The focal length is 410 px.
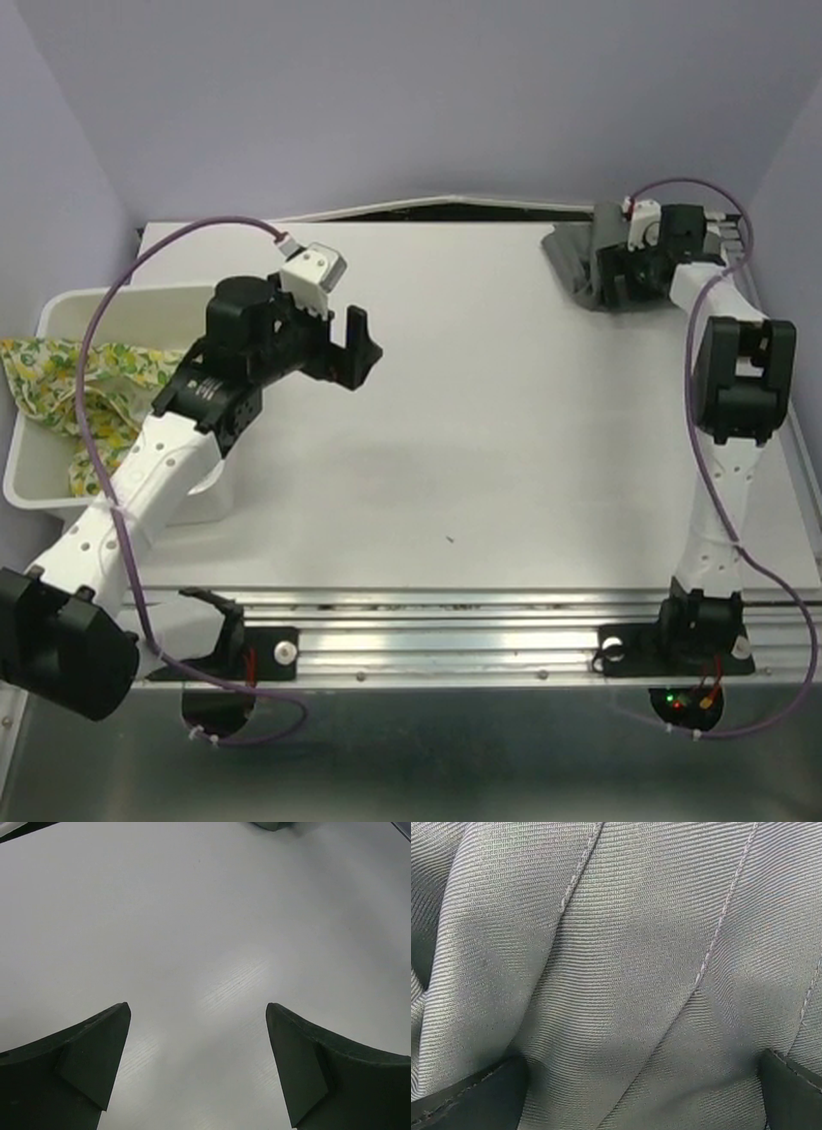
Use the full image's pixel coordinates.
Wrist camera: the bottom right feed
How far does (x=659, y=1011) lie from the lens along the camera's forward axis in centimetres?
12.9

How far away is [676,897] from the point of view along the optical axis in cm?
12.3

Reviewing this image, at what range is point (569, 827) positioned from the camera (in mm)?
118

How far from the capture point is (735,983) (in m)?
0.13

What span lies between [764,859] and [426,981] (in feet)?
0.37

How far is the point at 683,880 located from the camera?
12.2cm

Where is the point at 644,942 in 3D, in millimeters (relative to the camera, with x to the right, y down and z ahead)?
(9, -10, 125)

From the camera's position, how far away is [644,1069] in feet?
0.45

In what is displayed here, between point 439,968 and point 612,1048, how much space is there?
5.6 centimetres

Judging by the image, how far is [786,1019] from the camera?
13.1 cm

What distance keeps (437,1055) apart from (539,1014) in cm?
3.2

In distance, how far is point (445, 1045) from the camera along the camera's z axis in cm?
12.3

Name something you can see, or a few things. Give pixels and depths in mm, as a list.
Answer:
- cloth [667, 946]: 126 mm

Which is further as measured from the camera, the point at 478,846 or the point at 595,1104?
the point at 595,1104

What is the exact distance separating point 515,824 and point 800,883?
0.09 meters

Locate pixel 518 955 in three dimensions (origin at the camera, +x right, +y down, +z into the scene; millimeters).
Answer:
(-28, -6, 123)

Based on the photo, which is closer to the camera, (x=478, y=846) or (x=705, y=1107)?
(x=478, y=846)
